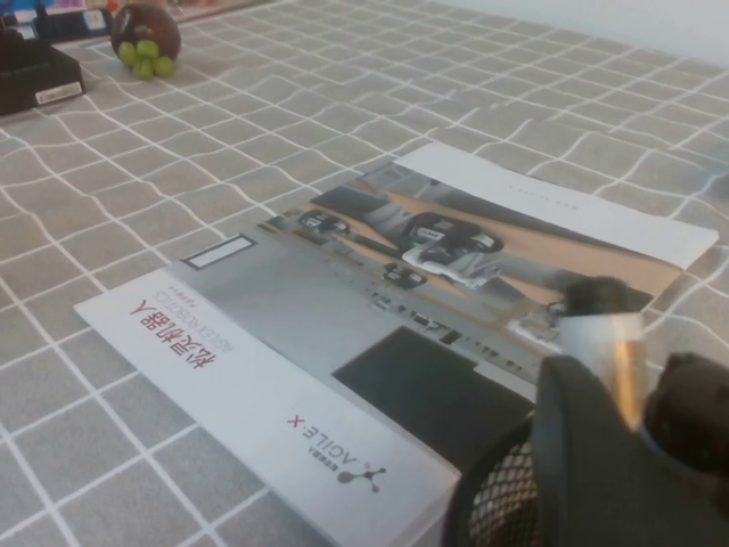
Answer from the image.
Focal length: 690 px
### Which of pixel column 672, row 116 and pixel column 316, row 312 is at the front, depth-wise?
Pixel column 316, row 312 is nearer the lens.

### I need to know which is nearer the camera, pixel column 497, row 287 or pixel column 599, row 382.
Pixel column 599, row 382.

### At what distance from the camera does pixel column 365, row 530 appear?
Roughly 25 cm.

